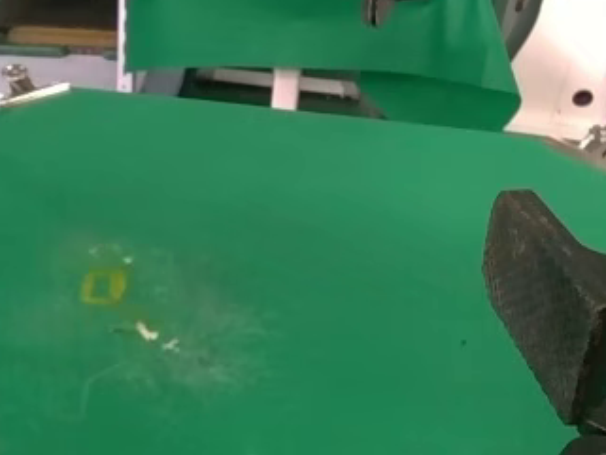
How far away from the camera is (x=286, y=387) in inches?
20.83

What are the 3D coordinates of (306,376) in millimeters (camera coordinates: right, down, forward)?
(0, 94, 540)

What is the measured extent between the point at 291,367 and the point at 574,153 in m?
0.421

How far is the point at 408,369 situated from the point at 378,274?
9.5cm

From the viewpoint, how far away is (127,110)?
30.84 inches

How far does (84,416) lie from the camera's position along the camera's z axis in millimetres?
484

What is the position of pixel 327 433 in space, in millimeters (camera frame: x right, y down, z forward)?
(12, 122, 508)

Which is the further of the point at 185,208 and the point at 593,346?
the point at 185,208

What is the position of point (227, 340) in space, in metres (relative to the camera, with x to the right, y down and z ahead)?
(-0.052, 0.075, 0.554)

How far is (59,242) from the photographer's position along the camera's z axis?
60.6 centimetres

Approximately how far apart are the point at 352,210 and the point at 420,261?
0.076 meters

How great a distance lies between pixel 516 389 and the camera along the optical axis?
22.22 inches

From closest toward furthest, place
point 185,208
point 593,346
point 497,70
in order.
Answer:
point 593,346 → point 185,208 → point 497,70

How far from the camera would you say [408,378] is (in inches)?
21.89

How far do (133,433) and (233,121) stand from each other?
1.265 ft

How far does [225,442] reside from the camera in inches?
19.17

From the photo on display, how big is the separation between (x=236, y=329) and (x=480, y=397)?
0.160 meters

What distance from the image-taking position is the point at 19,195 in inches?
25.36

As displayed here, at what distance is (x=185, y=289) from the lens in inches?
23.17

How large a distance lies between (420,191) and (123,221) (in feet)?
0.861

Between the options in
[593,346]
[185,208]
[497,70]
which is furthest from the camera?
[497,70]
